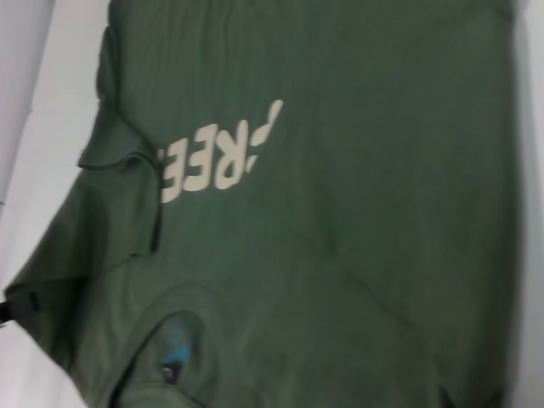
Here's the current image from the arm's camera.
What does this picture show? A dark green shirt with pale lettering lies spread out on a white surface, with its collar toward the bottom of the picture.
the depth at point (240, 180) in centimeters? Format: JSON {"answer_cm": 35.7}
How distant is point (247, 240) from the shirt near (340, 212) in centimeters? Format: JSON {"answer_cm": 7.8}
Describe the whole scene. A dark green shirt is laid out on a white surface and fills most of the view, with its neckline near the bottom and pale upside-down letters across part of it. One sleeve is on the left, where a small dark object touches the fabric at the edge of the picture. A small blue print and a label can be seen inside the neck opening, and the image is a little blurry.
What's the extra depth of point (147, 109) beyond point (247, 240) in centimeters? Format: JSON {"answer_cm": 17.4}
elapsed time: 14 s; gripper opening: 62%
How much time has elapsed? 14 seconds
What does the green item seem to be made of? It seems to be made of soft knitted fabric, perhaps cotton.
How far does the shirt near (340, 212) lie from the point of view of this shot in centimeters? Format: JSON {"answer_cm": 27.9}
